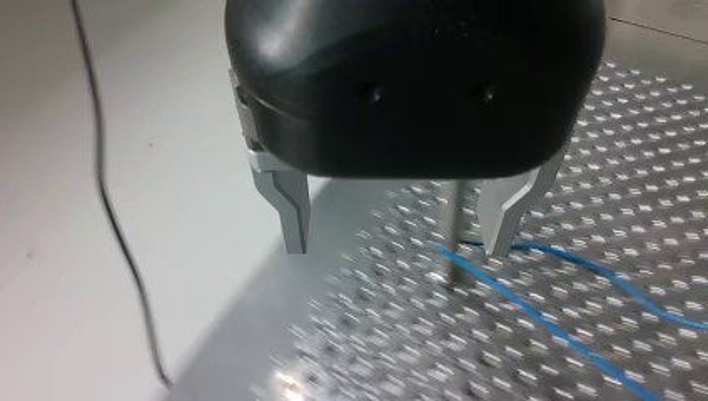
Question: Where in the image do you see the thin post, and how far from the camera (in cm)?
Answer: (451, 226), 28 centimeters

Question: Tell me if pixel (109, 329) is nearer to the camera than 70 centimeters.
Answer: yes

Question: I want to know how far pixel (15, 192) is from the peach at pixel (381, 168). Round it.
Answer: peach not found

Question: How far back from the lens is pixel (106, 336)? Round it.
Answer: about 33 centimeters

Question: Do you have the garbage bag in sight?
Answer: no

